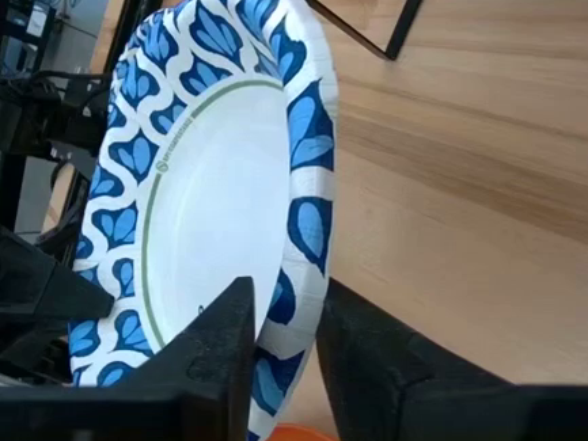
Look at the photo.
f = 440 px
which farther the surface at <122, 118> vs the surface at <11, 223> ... The surface at <11, 223>
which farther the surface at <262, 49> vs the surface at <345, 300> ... The surface at <262, 49>
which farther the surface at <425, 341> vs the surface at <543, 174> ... The surface at <543, 174>
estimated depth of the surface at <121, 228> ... 8.5 in
